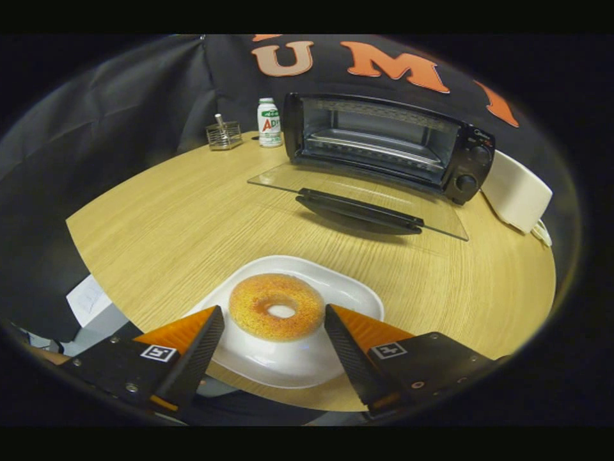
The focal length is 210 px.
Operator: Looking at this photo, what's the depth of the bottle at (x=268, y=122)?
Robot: 473 mm.
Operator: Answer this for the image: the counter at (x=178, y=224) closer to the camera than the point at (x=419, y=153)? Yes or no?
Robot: Yes.
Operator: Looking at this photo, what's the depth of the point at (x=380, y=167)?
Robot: 337 mm.
